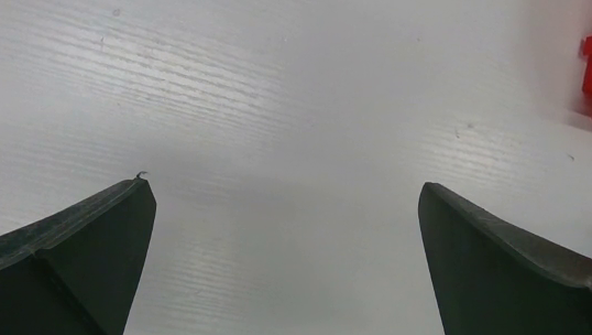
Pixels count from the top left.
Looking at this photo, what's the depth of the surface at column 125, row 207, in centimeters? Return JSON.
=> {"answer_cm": 12.9}
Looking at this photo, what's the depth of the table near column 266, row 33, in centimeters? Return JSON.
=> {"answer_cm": 27.9}
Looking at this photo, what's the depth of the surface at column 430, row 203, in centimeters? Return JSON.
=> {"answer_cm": 13.5}
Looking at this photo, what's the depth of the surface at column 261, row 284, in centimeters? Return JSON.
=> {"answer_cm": 29.0}
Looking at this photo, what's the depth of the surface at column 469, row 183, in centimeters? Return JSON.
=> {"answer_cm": 32.5}
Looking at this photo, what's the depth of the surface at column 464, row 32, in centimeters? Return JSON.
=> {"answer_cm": 31.5}
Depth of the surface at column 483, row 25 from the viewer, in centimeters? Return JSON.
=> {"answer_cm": 31.9}
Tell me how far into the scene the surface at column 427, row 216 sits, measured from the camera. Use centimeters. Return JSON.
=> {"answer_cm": 13.9}
